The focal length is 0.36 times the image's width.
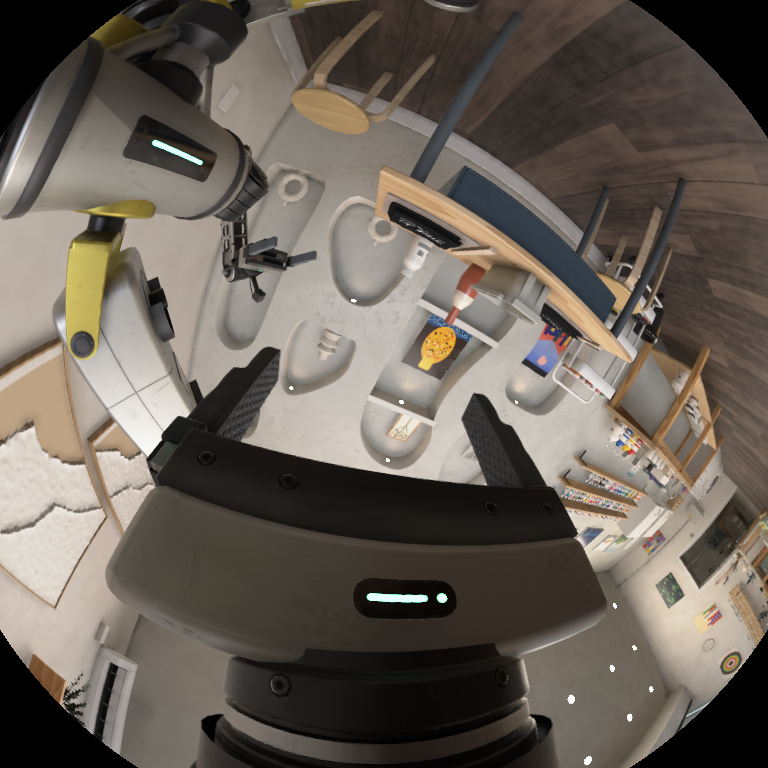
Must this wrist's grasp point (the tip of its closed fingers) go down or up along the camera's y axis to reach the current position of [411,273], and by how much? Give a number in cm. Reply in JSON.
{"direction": "up", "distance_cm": 35.7}

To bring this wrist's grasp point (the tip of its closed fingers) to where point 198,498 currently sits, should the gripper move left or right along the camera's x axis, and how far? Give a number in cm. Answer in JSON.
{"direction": "left", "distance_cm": 3.5}

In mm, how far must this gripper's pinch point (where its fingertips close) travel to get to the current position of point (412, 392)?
1710

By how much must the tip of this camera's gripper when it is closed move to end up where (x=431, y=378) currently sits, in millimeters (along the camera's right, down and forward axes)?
(321, -38, 1661)

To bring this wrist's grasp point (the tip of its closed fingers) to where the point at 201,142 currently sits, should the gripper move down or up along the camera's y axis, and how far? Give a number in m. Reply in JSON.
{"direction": "up", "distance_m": 0.216}

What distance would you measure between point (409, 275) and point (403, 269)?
28mm

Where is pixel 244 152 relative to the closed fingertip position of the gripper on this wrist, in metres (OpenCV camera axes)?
(-0.160, -0.274, 0.059)

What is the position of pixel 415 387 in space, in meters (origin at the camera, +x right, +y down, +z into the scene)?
(0.211, 0.023, 1.835)

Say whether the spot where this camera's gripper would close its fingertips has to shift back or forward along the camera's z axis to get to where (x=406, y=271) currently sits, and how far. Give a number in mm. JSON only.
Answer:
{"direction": "forward", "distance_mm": 676}

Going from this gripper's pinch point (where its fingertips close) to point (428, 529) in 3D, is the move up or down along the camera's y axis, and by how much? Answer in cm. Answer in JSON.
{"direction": "down", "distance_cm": 3.0}

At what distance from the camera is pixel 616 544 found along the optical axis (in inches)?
134.21

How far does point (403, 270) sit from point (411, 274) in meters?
0.029

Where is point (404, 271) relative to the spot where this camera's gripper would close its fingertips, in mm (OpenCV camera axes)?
(70, -362, 678)

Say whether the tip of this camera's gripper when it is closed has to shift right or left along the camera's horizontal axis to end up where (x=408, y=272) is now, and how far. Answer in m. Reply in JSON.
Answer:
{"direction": "right", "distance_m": 0.083}

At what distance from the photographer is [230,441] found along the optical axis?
60 mm

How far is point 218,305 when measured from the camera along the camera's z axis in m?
1.397

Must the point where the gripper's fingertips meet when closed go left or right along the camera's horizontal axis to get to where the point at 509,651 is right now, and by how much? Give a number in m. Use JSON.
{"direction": "right", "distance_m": 0.027}

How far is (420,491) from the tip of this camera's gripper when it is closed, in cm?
9.4

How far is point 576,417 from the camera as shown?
6.173ft
